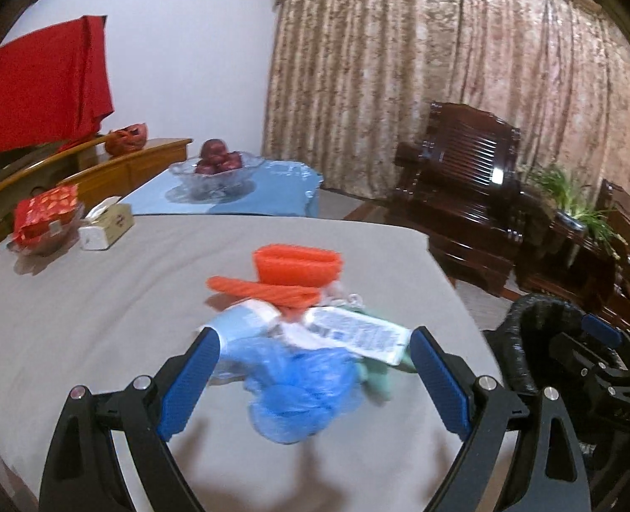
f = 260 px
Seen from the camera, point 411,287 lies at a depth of 38.9cm.
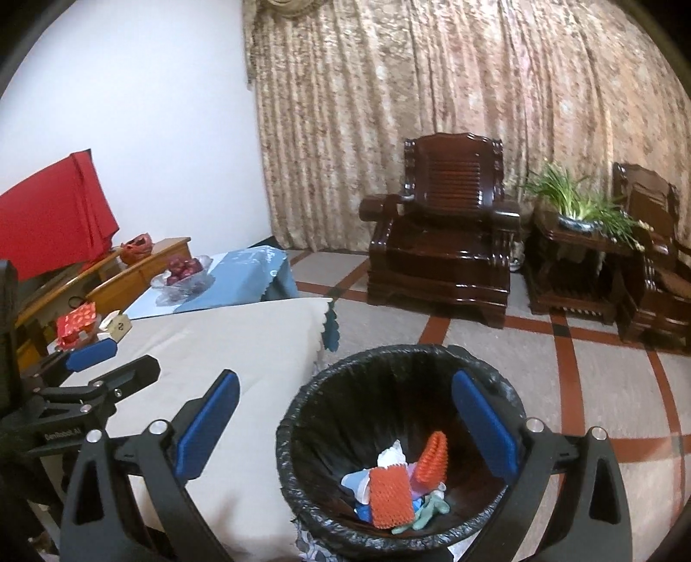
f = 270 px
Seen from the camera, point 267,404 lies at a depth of 40.8cm.
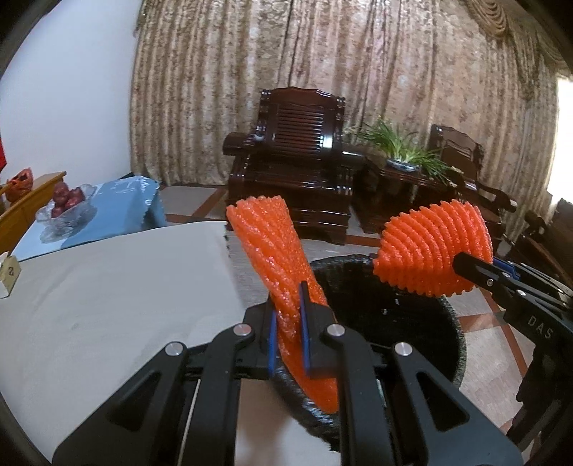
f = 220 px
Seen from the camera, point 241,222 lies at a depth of 10.3cm.
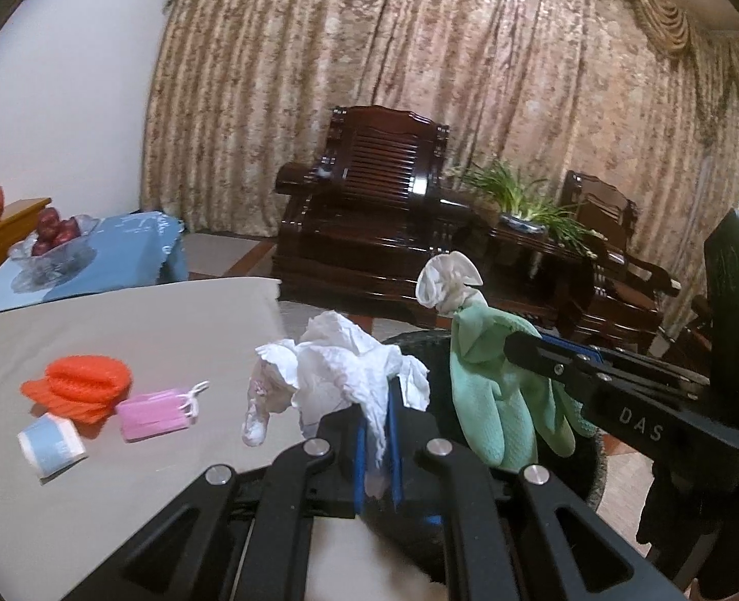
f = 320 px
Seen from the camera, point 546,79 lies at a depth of 149.4cm.
